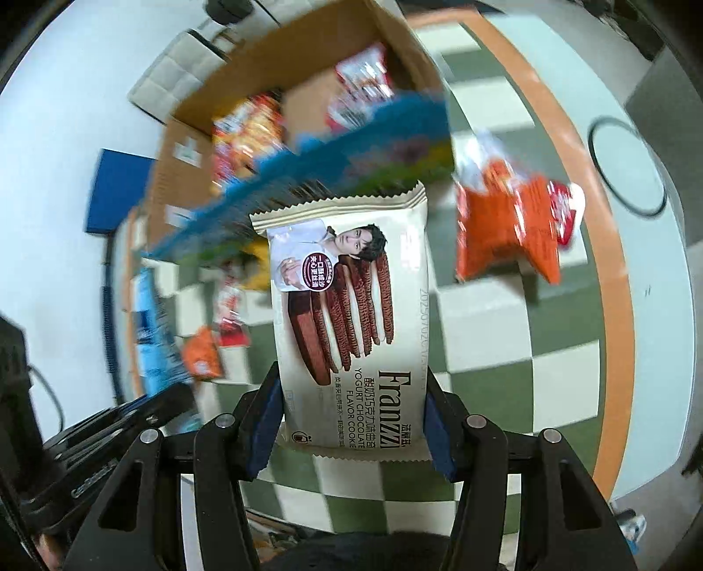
<question>Which of the two, the spot at pixel (443, 464) or the spot at pixel (157, 225), is further from the camera?</question>
<answer>the spot at pixel (157, 225)</answer>
<question>Which of the two, the spot at pixel (302, 288) or the spot at pixel (532, 225), is further from the camera?</question>
<answer>the spot at pixel (532, 225)</answer>
<question>Which of the two, the spot at pixel (371, 287) or the spot at pixel (540, 244), is further from the camera?</question>
<answer>the spot at pixel (540, 244)</answer>
<question>How far off is the spot at pixel (117, 261) from whoever took this picture? Round it.</question>
<answer>58cm</answer>
<question>Could you work out the distance between the spot at pixel (540, 244) and the spot at pixel (157, 225)? Round it.</question>
<answer>42cm</answer>
<question>Between the spot at pixel (371, 287) and the spot at pixel (443, 464), what's the distance? Round it.</question>
<answer>7cm</answer>
